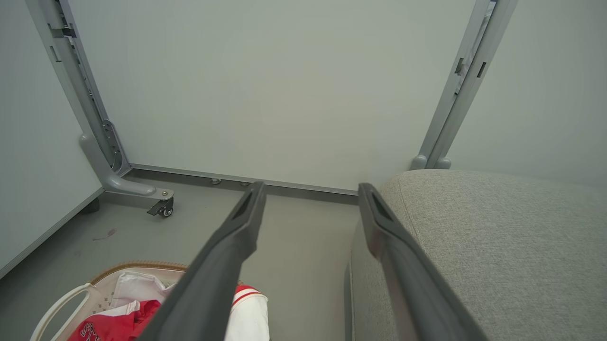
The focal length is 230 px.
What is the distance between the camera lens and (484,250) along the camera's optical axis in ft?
0.833

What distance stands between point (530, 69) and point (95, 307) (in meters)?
1.030

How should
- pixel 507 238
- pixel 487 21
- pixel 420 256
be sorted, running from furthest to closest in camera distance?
1. pixel 487 21
2. pixel 507 238
3. pixel 420 256

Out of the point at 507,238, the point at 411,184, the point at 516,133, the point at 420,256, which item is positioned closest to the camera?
the point at 420,256

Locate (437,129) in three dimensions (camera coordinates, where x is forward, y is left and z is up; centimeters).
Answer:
(63.1, -36.9, 11.1)

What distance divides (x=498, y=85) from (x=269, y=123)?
1.938ft

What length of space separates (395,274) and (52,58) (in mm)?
792

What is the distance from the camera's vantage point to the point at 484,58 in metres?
0.527

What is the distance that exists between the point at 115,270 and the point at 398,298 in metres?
0.528

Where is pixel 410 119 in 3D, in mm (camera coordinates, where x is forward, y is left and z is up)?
(623, -289, 134)

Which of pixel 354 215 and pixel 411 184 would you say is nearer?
pixel 411 184

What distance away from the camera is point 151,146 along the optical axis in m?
0.750

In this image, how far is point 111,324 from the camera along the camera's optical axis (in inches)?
14.62

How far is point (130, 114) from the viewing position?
69.1 centimetres

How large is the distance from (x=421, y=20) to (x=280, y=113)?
0.397 m

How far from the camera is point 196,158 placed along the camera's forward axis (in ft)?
2.490

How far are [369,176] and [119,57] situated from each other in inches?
30.85

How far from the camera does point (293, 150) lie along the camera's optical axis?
0.710 meters

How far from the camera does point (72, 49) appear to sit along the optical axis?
57.4 cm

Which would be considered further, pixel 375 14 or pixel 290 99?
pixel 290 99

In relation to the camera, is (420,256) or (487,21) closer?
(420,256)

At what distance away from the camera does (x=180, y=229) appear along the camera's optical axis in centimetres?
68.0

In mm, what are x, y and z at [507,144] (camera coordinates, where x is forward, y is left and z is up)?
(626, -565, 69)
